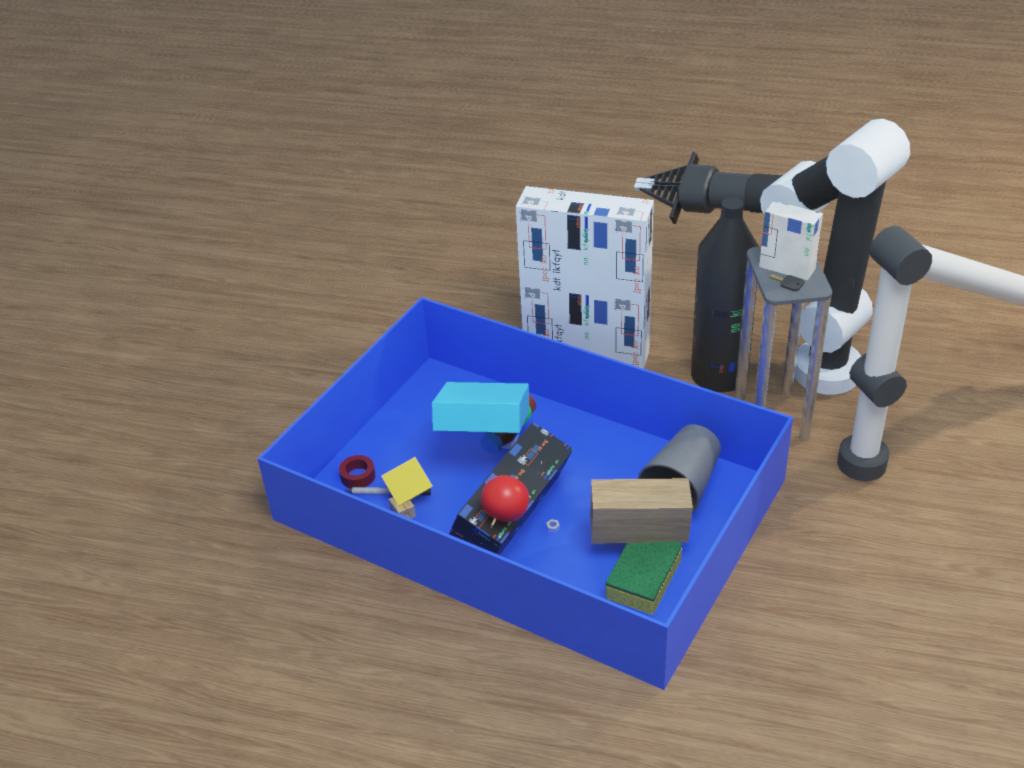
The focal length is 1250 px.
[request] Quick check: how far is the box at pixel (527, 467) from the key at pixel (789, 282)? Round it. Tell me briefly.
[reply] Straight line: 0.4 meters.
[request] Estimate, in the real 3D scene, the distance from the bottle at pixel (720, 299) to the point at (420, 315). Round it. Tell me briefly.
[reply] 0.5 meters
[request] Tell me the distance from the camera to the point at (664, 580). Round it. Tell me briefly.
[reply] 1.6 meters, roughly.
